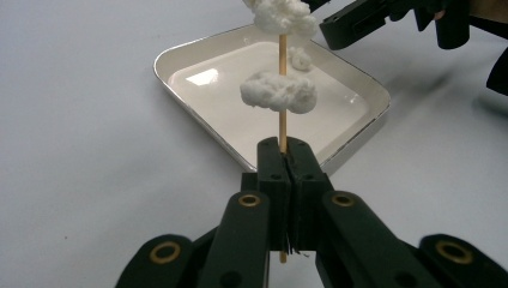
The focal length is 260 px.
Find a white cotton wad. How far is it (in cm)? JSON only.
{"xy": [273, 91], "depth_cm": 9.2}
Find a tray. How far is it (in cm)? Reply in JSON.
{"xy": [201, 69], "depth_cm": 22.5}
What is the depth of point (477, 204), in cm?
17.6
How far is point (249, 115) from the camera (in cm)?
19.7
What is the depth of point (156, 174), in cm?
15.5
